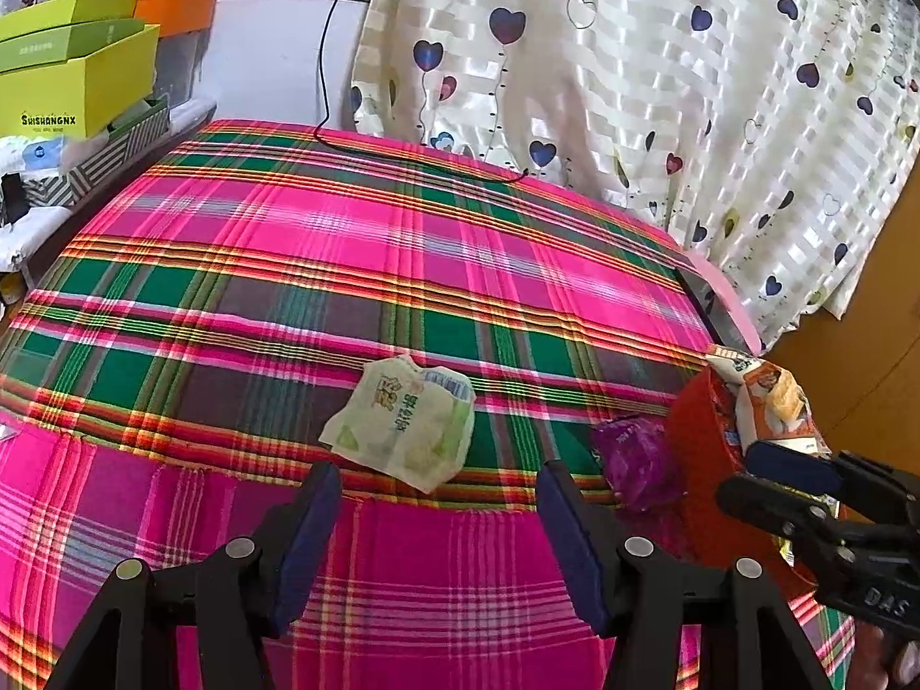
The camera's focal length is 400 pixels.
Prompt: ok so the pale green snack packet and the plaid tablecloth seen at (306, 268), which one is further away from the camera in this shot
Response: I'd go with the plaid tablecloth.

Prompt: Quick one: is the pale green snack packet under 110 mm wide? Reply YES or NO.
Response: YES.

